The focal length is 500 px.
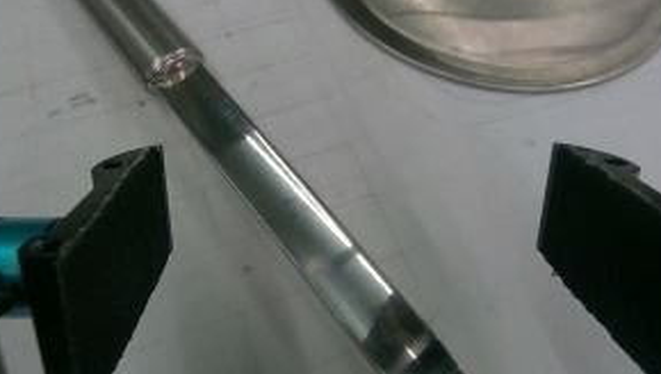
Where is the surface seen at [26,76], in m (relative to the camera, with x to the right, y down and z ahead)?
(-0.107, -0.039, 0.165)

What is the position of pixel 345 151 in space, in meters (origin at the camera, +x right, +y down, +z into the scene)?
(0.004, -0.011, 0.157)

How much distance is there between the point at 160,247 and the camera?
0.092m

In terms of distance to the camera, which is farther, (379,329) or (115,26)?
(115,26)

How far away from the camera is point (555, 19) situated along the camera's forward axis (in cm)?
17.7

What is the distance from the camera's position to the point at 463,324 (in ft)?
0.442

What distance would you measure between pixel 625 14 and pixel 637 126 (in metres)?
0.047

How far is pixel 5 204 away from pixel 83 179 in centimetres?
2.3

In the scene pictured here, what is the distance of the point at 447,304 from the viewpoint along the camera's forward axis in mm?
137

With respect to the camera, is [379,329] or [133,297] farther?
[379,329]

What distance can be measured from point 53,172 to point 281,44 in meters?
0.087

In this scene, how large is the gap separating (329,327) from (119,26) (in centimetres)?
11.8

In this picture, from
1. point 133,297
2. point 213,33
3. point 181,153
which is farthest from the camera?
point 213,33

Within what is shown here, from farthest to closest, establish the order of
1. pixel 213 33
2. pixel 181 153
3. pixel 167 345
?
pixel 213 33 > pixel 181 153 > pixel 167 345

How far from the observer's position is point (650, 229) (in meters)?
0.075

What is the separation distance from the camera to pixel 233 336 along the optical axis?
130mm

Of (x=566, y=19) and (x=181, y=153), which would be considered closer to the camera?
(x=181, y=153)

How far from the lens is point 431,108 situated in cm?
16.5

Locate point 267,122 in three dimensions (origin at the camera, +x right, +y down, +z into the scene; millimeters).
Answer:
(-21, -21, 160)

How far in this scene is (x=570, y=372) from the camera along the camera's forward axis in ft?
0.429

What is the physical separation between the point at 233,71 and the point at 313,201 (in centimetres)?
5.8

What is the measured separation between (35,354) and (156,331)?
0.029 metres

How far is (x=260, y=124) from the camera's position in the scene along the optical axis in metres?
0.160
